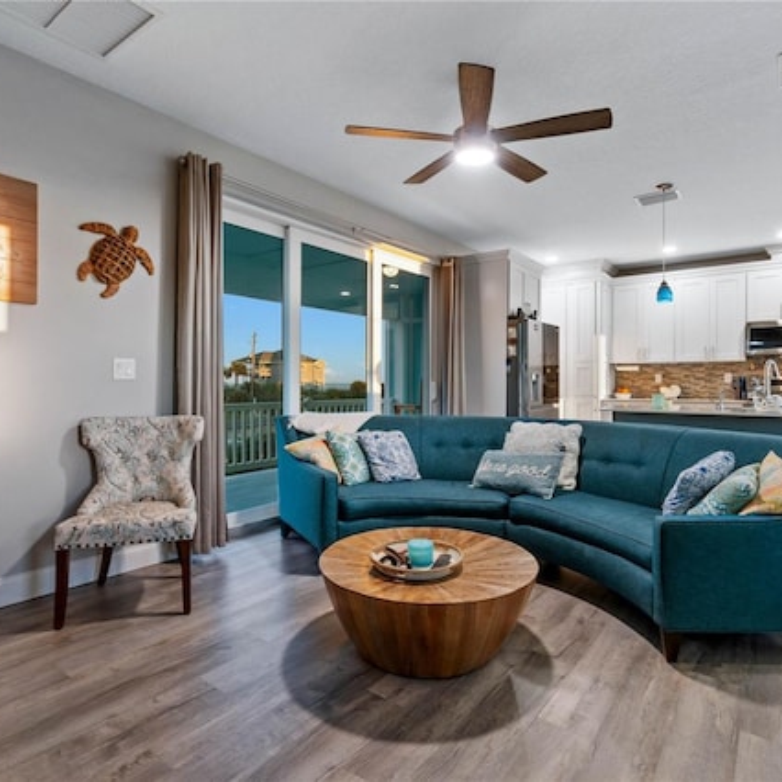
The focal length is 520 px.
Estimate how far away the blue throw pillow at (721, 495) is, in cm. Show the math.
Endpoints: (699, 516), (757, 463)
True size: about 33.1 cm
Apparent size = sqrt((757 - 699)^2 + (516 - 463)^2) = 79 px
Distance = focal length * true size / apparent size = 520 * 33.1 / 79 = 217.9 cm
